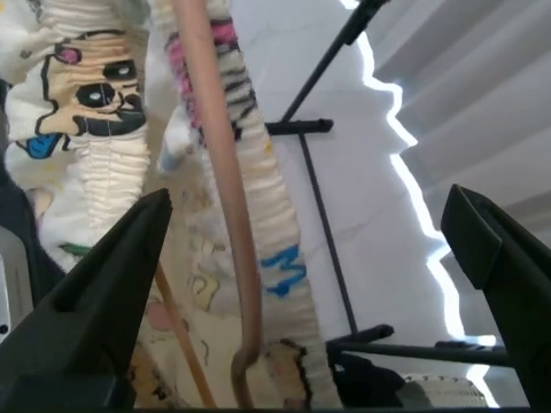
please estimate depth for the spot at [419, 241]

1313 millimetres

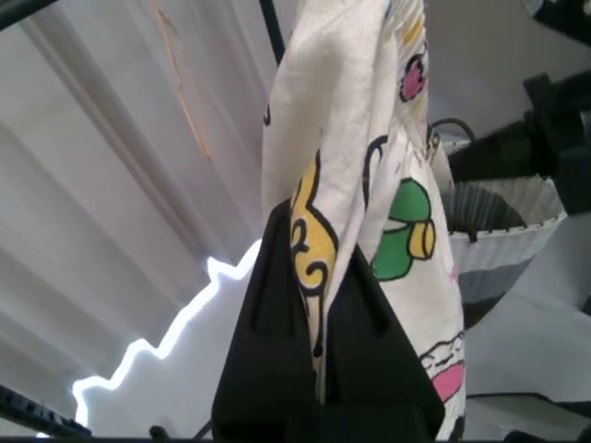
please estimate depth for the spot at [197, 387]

1246 millimetres

